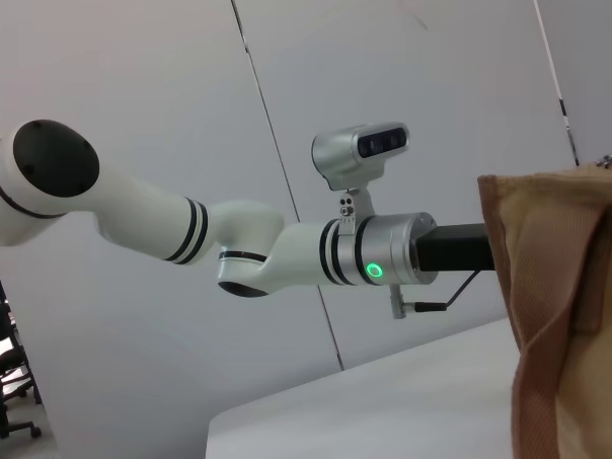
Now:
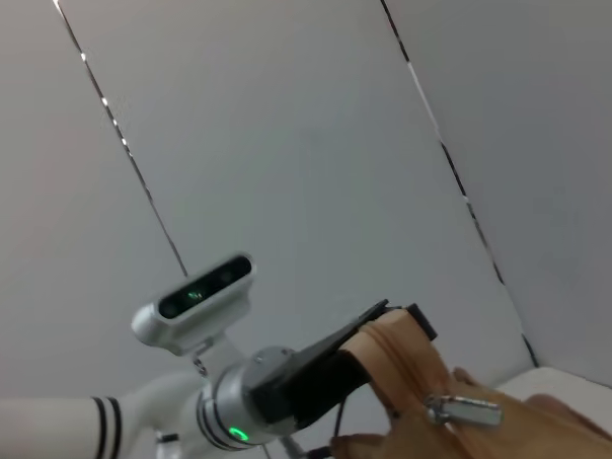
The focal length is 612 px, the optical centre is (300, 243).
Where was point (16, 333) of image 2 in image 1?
[106, 156]
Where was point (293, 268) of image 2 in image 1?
hidden
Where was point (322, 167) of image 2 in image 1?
[424, 43]
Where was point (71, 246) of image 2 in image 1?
[168, 80]
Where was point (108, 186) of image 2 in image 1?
[212, 27]
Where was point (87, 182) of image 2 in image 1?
[192, 19]
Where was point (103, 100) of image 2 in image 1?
out of view
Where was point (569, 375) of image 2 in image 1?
out of view
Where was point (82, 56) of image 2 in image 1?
out of view
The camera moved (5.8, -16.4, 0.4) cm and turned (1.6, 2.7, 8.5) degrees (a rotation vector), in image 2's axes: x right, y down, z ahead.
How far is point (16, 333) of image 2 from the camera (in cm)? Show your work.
Match in image 1: (106, 156)
Lens distortion: small
With the camera's turn undone = (106, 156) rotated by (-1.6, -2.7, -8.5) degrees = (65, 204)
Disparity in y = 204 − 333 = -129 px
Pixels from centre = 204 − 243 = -39 px
Depth = (focal length × move down − pixels from centre × move ahead) ÷ disparity = (612 × (-16.4) − (-39) × 0.4) ÷ (-129) = (-10036.8 − (-15.6)) ÷ (-129) = -10021.2 ÷ (-129) = 77.7 cm
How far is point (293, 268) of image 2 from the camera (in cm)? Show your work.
Match in image 1: hidden, so can't triangulate
Depth by eye ≈ 85.0 cm
